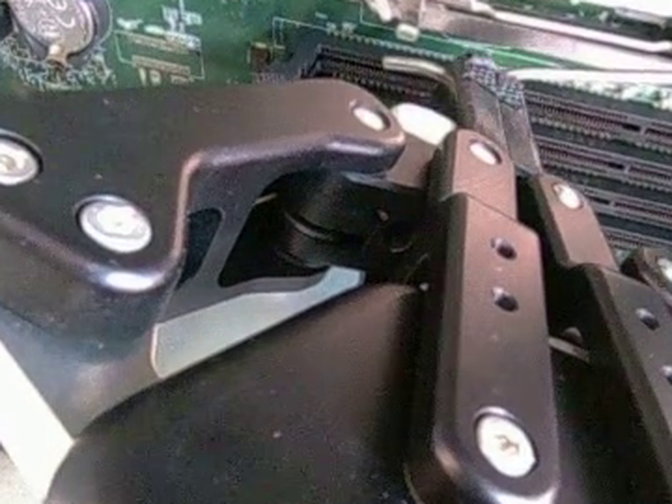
### What depth does the camera see the surface at [114, 196] at?
Approximately 73 millimetres.

### Need to know if the surface at [310, 223] is further from the camera than the surface at [592, 497]. Write 1 for yes and 0 for no.
1

### What is the distance between the surface at [118, 94] and the surface at [460, 55], measured point to point?
Approximately 90 millimetres.

### Distance of the surface at [310, 223] relative to the surface at [114, 196]?
Approximately 39 millimetres.

### Distance of the surface at [432, 36] from the lens?
Approximately 157 millimetres.

